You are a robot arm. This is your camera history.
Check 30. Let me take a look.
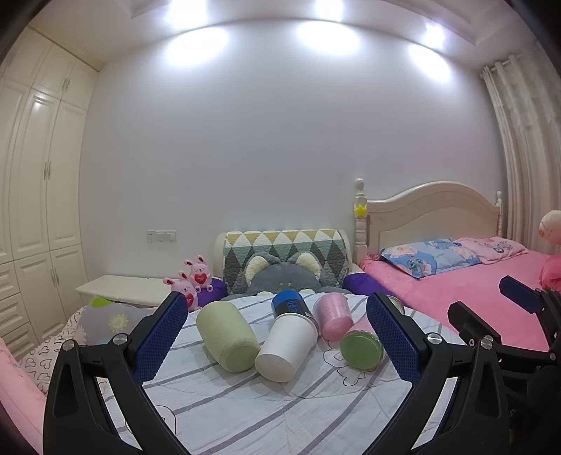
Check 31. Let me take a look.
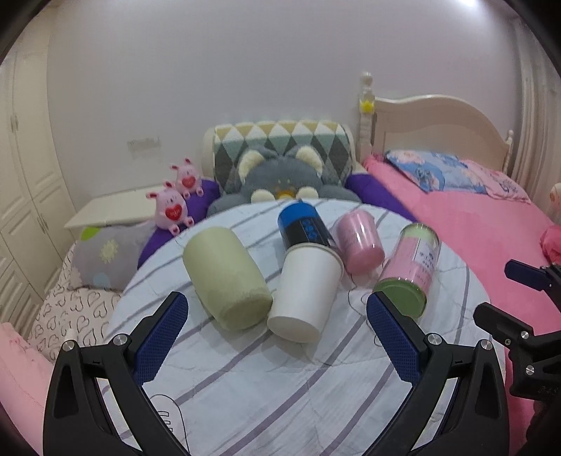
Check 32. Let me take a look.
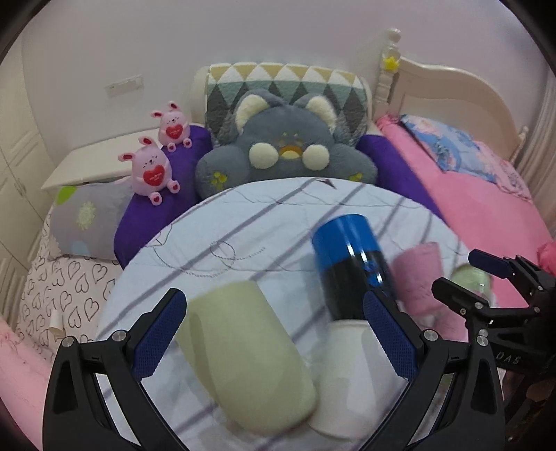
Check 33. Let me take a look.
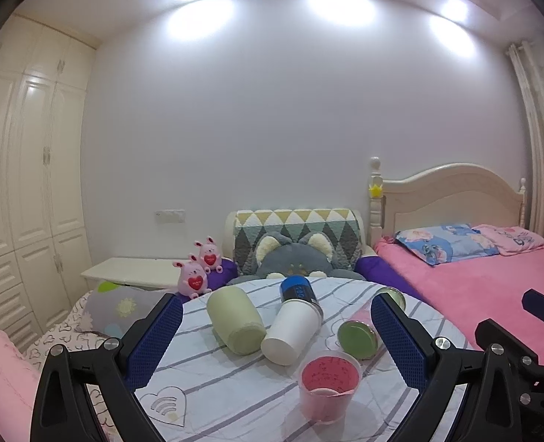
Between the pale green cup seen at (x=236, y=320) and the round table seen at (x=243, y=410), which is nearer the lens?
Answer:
round table
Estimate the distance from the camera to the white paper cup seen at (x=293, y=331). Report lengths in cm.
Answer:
28.0
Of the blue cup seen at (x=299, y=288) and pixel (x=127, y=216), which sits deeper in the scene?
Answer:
pixel (x=127, y=216)
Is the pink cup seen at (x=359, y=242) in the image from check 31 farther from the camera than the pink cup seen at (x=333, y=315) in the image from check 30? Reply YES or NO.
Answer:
NO
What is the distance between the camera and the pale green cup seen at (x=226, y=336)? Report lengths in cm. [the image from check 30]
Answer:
25.5
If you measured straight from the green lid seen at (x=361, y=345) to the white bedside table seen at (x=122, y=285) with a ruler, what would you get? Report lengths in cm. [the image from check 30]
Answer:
149.3
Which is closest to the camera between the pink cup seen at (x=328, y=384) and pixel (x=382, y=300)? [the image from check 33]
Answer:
pixel (x=382, y=300)
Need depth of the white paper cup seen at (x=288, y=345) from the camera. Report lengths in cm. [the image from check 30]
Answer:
24.4
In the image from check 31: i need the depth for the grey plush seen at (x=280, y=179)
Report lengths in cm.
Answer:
85.8
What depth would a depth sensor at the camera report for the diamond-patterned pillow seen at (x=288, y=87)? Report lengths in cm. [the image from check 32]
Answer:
69.4
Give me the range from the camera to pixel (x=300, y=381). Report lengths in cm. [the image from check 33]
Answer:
17.6
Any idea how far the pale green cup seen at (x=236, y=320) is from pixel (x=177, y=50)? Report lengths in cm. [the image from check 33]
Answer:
169.6
